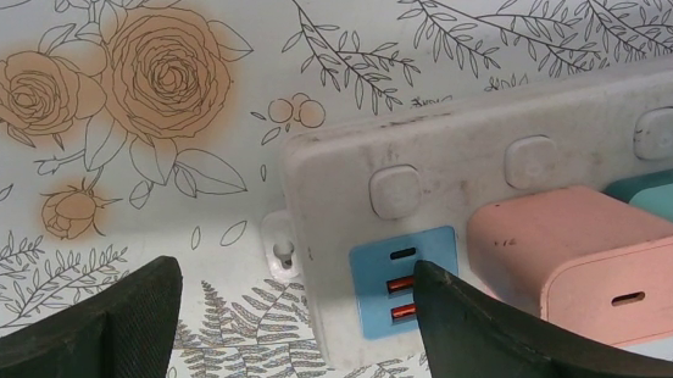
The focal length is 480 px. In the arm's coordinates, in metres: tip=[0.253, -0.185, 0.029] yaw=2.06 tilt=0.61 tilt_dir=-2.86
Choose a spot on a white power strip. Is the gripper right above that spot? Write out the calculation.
White power strip: at (611, 124)
Spot straight below the gripper: (295, 268)
Offset right in the image ~ 0.097 m
Offset up in the image ~ 0.044 m
Image right, in the arm's axes = (cos(yaw), sin(yaw)) = (cos(2.06), sin(2.06)) = (-0.470, 0.883)
Image up, in the arm's axes = (-sin(yaw), cos(yaw)) = (-0.883, -0.470)
Move = offset right * image right + offset up * image up = 0.097 * (-0.470, 0.883) + 0.044 * (-0.883, -0.470) = (-0.084, 0.065) m
New position = tip + move = (0.253, -0.185) + (-0.084, 0.065) = (0.169, -0.120) m
Distance to move = sqrt((-0.084)**2 + 0.065**2) = 0.106 m
Lined up (within 0.02 m)? 0.106 >= 0.02, so no
